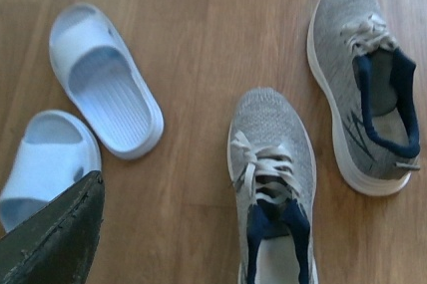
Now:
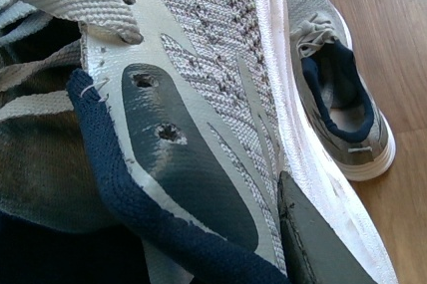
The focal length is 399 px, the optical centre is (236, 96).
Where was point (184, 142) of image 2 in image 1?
moved
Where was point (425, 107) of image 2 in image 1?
out of view
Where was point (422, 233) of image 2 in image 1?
[418, 265]
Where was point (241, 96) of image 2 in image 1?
moved
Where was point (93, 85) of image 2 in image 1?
moved
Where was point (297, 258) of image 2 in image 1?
on the gripper
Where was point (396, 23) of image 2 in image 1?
out of view
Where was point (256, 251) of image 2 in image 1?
on the gripper
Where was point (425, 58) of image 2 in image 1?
out of view
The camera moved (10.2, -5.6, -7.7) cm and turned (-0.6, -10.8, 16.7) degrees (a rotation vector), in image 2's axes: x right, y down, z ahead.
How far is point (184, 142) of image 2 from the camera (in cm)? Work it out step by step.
Match in image 1: it moved, so can't triangulate
Estimated depth ≈ 6.7 cm
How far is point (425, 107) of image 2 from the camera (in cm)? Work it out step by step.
Match in image 1: out of view, so can't triangulate
Estimated depth ≈ 50.2 cm
